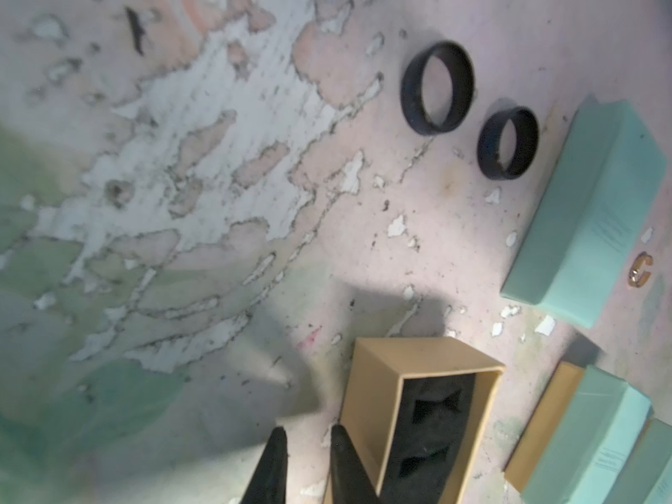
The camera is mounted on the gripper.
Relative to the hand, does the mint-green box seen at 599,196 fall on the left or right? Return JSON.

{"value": "right"}

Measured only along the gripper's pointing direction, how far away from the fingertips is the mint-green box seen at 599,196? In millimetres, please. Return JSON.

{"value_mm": 46}

